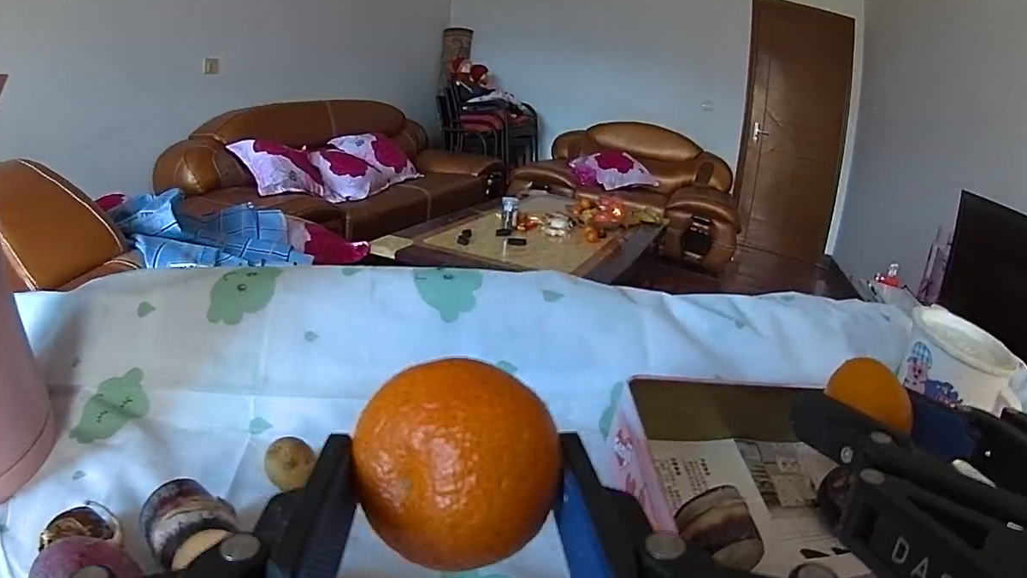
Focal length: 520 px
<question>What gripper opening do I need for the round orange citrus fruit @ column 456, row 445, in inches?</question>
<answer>1.7in</answer>
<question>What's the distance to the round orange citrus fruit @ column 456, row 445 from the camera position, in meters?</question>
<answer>0.097m</answer>
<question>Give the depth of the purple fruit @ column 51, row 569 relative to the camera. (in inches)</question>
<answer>4.8in</answer>
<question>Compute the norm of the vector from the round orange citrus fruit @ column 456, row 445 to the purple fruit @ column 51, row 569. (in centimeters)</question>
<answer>15.2cm</answer>
